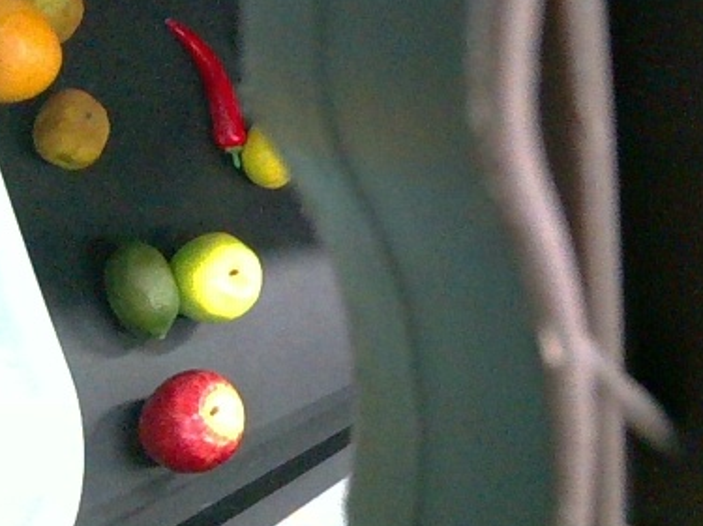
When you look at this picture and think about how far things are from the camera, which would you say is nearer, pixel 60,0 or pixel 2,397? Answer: Pixel 2,397, I think.
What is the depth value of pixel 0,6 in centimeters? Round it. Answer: About 52 cm from the camera.
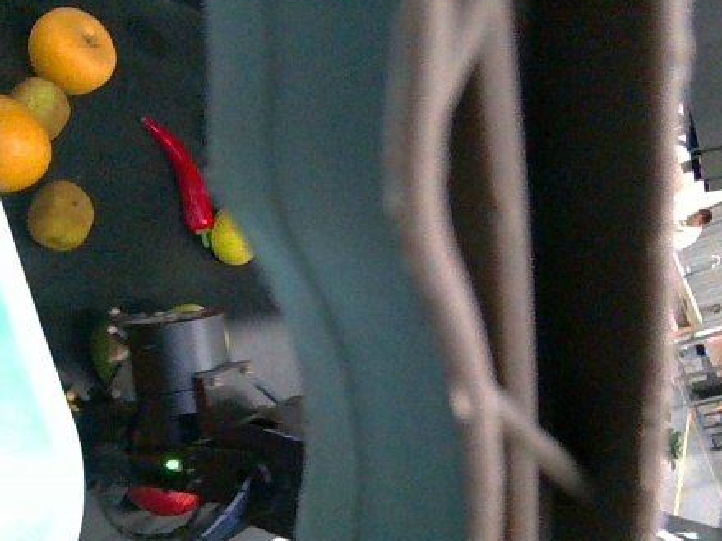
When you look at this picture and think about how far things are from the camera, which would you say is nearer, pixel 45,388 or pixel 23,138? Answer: Pixel 45,388, I think.
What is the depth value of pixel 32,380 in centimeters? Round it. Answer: About 20 cm from the camera.
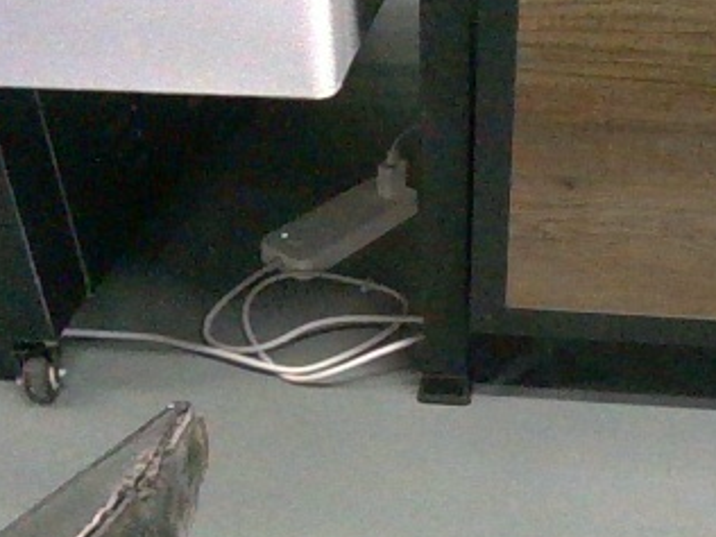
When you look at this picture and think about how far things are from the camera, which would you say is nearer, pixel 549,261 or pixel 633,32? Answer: Pixel 633,32, I think.
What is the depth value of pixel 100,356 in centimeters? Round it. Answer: About 96 cm from the camera.
